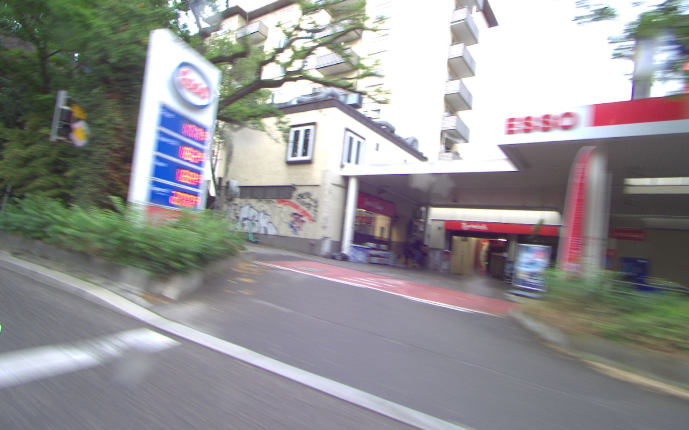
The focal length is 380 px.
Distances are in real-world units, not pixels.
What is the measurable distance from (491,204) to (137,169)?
2053 centimetres

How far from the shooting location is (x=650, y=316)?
5.32 m

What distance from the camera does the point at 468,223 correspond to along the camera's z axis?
26485 millimetres

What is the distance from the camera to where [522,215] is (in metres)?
24.7

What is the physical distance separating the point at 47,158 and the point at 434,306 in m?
9.23

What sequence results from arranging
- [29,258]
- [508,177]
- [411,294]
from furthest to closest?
[508,177], [411,294], [29,258]

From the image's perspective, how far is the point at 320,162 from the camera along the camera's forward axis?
18.8 meters

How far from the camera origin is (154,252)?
19.9 ft

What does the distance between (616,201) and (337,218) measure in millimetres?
13817

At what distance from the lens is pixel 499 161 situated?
1482 centimetres

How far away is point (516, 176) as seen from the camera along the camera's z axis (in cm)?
1592

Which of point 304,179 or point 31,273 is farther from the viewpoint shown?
point 304,179

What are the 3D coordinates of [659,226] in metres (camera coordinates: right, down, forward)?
(17.57, 0.60, 20.50)

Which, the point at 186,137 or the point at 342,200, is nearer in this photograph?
the point at 186,137

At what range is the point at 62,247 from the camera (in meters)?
7.10

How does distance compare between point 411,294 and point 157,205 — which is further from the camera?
point 411,294

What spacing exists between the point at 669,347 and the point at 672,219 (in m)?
20.5

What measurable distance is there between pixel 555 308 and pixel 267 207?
54.2ft

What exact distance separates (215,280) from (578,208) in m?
9.48

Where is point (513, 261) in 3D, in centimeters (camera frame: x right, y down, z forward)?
(1106, 294, 2417)

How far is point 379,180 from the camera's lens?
2056 centimetres

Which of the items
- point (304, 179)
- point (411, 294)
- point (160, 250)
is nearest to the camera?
point (160, 250)

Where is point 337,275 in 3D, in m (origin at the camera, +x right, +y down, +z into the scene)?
(-0.22, 1.79, 11.57)
